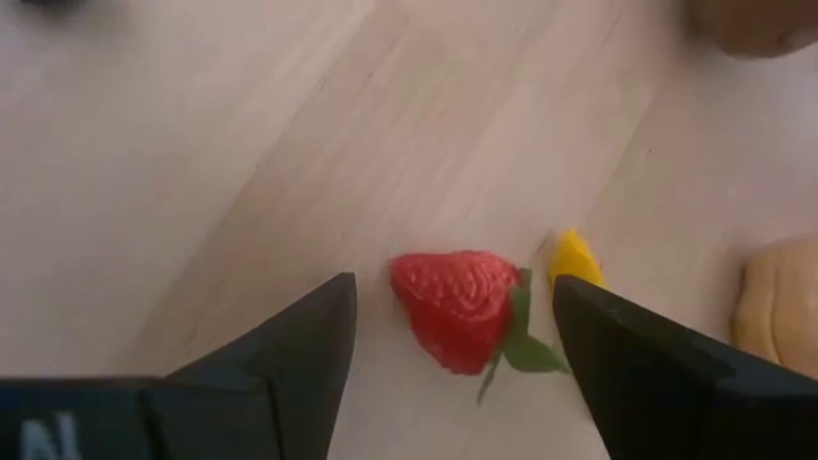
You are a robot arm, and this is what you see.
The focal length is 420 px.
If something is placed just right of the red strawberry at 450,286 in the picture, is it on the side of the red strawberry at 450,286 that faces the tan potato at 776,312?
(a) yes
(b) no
a
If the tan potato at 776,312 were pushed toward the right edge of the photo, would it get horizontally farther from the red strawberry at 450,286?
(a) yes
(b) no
a
